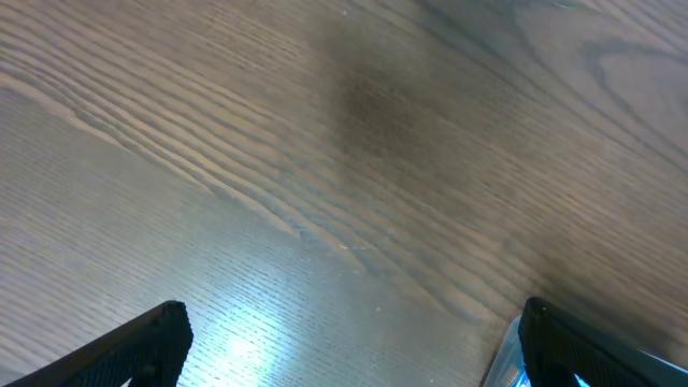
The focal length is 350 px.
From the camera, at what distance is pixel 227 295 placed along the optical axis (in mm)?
280

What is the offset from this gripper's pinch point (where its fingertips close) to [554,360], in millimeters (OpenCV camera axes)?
(46, 2, -21)

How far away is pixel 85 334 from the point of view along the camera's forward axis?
0.275m

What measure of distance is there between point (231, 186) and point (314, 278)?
101 mm

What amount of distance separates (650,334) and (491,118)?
0.224 meters

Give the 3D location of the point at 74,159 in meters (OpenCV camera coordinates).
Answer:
(-0.221, -0.028, 0.281)

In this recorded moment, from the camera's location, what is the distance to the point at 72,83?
0.929 feet

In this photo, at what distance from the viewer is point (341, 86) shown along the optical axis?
0.290 meters

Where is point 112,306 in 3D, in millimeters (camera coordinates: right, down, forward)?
(-188, 90, 277)

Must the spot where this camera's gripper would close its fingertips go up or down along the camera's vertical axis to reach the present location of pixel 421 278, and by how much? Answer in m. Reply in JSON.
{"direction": "down", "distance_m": 0.036}

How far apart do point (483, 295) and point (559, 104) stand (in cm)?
17.4

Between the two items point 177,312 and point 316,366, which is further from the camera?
point 316,366

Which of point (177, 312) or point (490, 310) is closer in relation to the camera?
point (177, 312)

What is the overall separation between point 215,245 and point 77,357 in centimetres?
22.3

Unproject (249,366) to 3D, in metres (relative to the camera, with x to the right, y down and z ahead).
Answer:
(-0.077, 0.138, 0.278)

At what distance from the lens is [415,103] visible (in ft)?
0.957

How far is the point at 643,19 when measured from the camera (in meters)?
0.299

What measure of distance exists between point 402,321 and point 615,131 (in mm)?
243

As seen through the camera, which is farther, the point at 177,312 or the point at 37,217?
the point at 37,217

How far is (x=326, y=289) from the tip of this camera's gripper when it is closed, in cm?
19.3

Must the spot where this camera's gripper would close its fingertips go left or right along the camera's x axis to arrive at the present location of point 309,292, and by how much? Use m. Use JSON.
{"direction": "left", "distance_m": 0.029}

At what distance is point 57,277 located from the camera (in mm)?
276

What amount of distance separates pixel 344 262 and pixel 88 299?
20.7 cm

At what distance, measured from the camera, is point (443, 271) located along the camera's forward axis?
286 millimetres

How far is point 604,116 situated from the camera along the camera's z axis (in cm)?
29.5
